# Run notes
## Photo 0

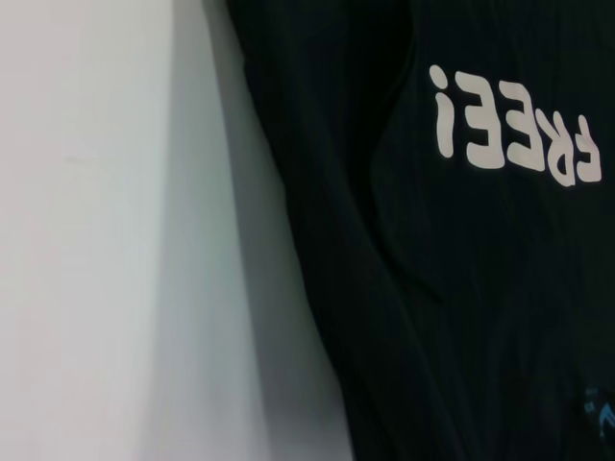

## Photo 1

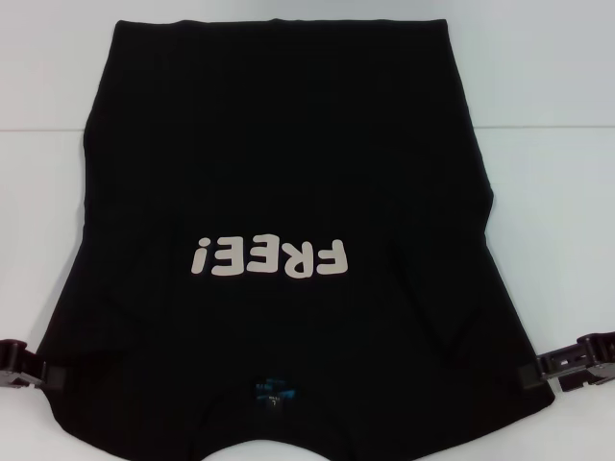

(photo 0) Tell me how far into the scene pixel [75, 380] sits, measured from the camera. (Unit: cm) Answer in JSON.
{"value_cm": 16.4}

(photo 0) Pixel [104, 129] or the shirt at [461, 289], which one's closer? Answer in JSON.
{"value": "pixel [104, 129]"}

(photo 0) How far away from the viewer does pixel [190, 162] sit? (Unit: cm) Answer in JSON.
{"value_cm": 20.2}

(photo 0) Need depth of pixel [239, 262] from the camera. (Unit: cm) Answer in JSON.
{"value_cm": 20.5}

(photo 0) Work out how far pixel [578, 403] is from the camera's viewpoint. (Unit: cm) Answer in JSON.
{"value_cm": 30.6}

